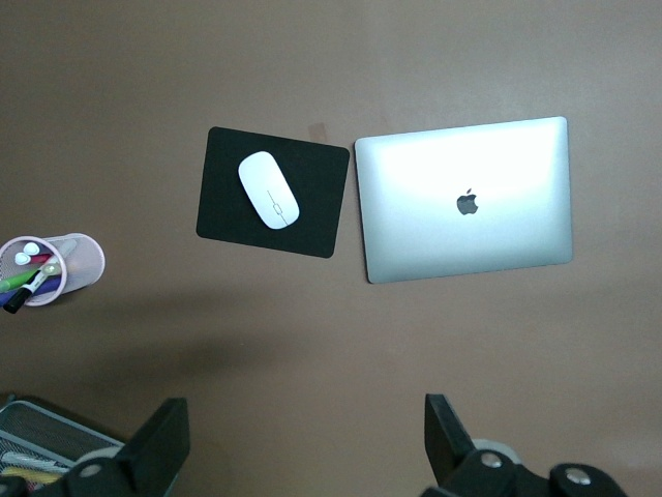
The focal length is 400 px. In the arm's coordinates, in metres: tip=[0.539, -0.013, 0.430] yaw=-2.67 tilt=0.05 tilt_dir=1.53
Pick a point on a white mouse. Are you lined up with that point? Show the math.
White mouse: pixel (263, 180)
Spot straight below the gripper: (334, 256)
Gap right in the picture ≈ -0.099 m
Gap up in the picture ≈ 0.111 m
Picture right, in the arm's axes = (cos(yaw), sin(yaw)) = (cos(-2.67), sin(-2.67)) = (-0.891, -0.454)
Picture up, in the arm's axes = (-sin(yaw), cos(yaw)) = (0.454, -0.891)
Move = gap right · picture right + gap up · picture up = -0.099 · (-0.891, -0.454) + 0.111 · (0.454, -0.891) = (0.139, -0.054) m
New position = tip + move = (0.539, -0.013) + (0.139, -0.054) = (0.678, -0.067) m
Length of the move = √(0.139² + (-0.054)²) = 0.149 m
Lined up (within 0.02 m)? 0.149 ≥ 0.02, so no
